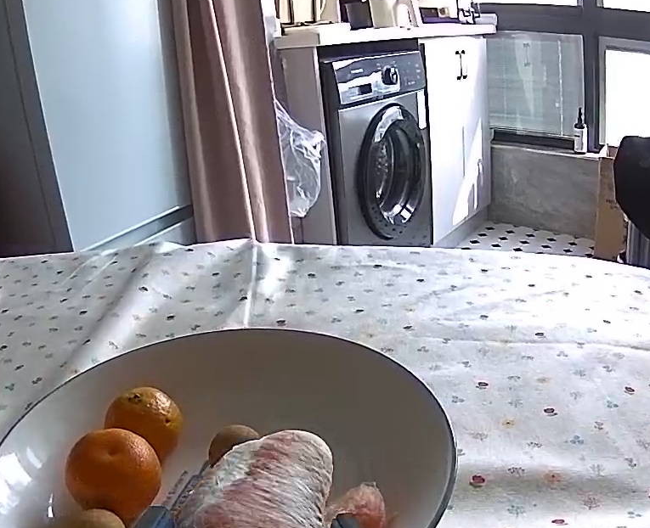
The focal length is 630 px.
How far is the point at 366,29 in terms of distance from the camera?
1802mm

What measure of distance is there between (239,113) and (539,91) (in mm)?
1925

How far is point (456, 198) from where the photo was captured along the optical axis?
8.375 feet

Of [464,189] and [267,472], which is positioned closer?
[267,472]

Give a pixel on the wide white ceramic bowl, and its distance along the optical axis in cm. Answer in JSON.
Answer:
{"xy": [323, 363], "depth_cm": 33.0}

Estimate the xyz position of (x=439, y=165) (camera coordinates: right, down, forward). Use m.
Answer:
(0.435, -0.378, 2.366)

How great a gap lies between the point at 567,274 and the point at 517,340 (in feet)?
0.45

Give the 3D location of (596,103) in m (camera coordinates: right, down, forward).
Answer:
(1.207, -0.749, 2.590)

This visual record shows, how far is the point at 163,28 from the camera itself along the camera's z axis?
48.63 inches

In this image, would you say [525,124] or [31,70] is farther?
[525,124]

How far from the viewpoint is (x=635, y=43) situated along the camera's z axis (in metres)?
2.39

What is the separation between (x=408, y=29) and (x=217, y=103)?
96.1 cm

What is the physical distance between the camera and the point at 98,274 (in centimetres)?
57.5

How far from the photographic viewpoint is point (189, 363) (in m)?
0.34

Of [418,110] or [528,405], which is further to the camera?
[418,110]

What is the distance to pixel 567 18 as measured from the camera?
251.5 centimetres

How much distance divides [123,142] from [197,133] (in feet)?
0.58

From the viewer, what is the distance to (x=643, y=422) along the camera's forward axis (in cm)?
31.0
